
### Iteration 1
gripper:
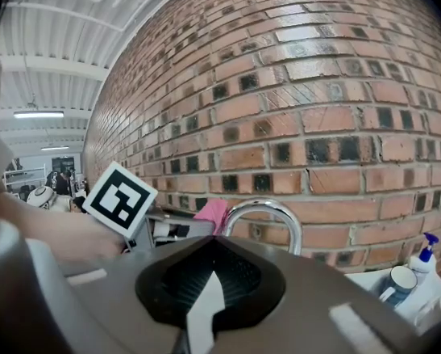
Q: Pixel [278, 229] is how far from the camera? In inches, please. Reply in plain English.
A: I'd say 10.1 in.
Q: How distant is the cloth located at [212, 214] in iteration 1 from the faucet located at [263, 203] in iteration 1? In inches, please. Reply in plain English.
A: Just about 3.6 in.

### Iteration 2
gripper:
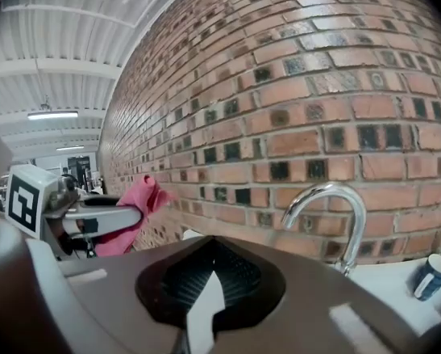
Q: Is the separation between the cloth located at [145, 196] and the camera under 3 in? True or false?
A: false
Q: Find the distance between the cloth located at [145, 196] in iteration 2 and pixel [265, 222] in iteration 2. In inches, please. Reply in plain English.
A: Looks like 11.1 in.
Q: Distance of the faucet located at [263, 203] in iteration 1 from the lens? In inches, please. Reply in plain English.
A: Looks like 7.2 in.

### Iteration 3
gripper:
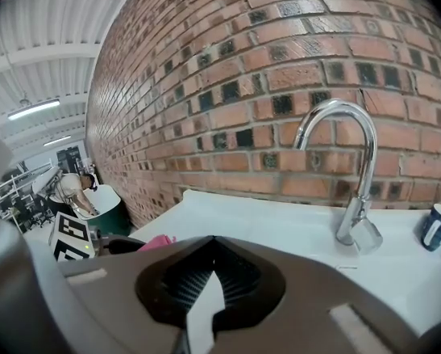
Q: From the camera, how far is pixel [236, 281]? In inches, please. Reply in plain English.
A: Roughly 2.7 in.
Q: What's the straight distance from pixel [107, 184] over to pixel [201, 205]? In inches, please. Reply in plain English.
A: Close to 110.8 in.
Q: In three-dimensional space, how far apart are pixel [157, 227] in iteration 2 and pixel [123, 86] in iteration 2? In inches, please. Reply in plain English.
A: It comes to 60.6 in.
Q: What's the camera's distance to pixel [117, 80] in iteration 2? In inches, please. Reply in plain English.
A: Looks like 47.4 in.
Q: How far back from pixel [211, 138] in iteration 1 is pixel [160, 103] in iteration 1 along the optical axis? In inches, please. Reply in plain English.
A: Estimated 3.4 in.
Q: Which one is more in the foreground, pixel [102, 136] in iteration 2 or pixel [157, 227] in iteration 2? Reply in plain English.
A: Going with pixel [157, 227] in iteration 2.
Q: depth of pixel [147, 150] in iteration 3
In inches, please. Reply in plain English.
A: About 22.3 in.
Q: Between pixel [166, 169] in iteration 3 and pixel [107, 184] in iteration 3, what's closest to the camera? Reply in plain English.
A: Pixel [166, 169] in iteration 3, by the look of it.
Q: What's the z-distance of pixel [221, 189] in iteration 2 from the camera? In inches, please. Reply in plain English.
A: About 14.2 in.
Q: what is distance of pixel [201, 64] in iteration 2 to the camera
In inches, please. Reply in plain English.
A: I'd say 13.2 in.
